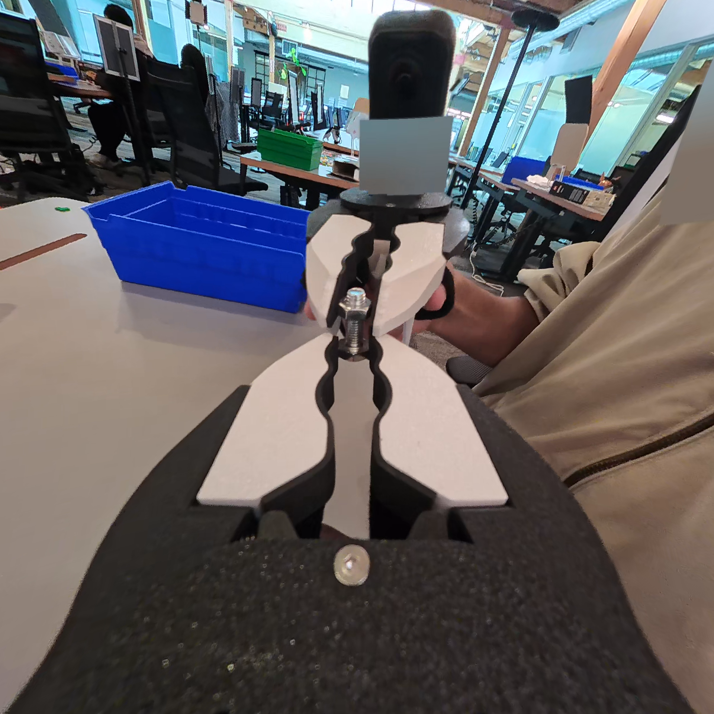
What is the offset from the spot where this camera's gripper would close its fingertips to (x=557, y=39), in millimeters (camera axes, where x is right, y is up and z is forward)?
(3235, 5110, 4694)

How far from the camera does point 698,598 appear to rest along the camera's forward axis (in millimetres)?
168

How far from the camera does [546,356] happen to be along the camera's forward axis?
36.4 cm

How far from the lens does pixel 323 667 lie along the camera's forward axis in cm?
3.9

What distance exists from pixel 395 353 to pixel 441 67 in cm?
15.5

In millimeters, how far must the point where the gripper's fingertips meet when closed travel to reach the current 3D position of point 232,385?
237

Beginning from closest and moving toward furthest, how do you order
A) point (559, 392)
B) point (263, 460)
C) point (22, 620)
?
point (263, 460)
point (22, 620)
point (559, 392)

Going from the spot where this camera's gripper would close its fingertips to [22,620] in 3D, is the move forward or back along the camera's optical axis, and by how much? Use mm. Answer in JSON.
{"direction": "forward", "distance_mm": 26}

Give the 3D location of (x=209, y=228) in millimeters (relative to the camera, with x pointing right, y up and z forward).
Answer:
(-281, 246, 572)

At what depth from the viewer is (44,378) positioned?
0.959 ft

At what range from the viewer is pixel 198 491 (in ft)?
0.21

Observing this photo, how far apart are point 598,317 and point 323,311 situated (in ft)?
1.10

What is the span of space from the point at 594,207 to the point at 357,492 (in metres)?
2.32

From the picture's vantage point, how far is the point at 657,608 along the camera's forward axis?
0.591ft

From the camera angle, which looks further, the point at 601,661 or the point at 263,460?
the point at 263,460

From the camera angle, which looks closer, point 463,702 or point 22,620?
point 463,702

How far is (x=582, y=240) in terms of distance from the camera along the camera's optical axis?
1.81 m

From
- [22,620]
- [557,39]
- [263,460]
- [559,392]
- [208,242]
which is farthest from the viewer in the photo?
[557,39]

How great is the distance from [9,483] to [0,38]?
2.89 meters

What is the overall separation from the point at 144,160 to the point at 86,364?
337.2 cm

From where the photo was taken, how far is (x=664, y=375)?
23.1 centimetres

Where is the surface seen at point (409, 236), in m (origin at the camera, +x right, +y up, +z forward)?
(0.028, 0.063, 0.156)

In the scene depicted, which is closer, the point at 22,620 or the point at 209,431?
the point at 209,431

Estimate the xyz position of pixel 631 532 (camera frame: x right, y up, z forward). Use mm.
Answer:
(189, -121, 206)

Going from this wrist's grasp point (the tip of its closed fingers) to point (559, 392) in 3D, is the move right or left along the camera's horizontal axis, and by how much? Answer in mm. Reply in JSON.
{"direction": "right", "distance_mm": 210}

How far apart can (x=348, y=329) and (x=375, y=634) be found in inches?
3.78

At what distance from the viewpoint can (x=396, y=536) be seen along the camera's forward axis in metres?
0.24
